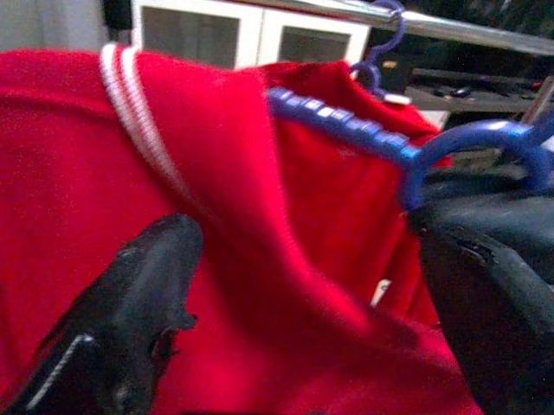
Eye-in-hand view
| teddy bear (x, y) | Not in view. |
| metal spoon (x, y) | Not in the image. |
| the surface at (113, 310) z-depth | 6.0 centimeters. |
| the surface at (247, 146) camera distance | 9.9 centimeters. |
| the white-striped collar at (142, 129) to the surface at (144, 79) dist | 1.6 centimeters. |
